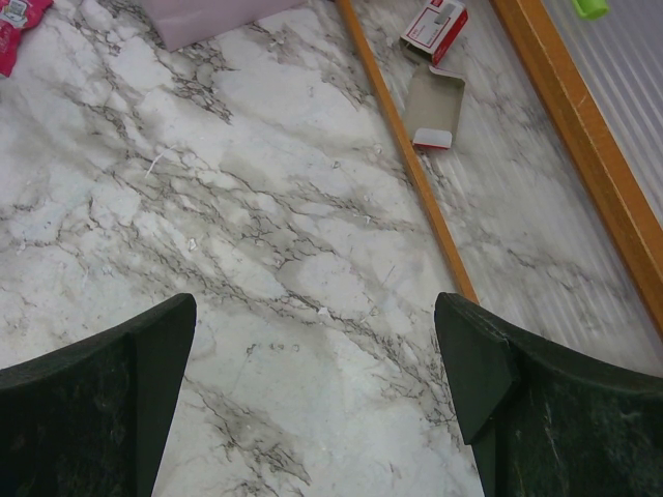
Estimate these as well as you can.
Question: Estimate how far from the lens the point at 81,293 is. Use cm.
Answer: About 31.8 cm from the camera.

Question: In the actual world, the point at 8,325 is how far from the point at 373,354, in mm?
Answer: It's about 283 mm.

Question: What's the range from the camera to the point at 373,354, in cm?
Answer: It's 33.7 cm away.

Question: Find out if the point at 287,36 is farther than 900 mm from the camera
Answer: no

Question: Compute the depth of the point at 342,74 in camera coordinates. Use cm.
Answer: It's 39.8 cm away.

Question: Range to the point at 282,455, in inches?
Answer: 12.2 in, roughly.

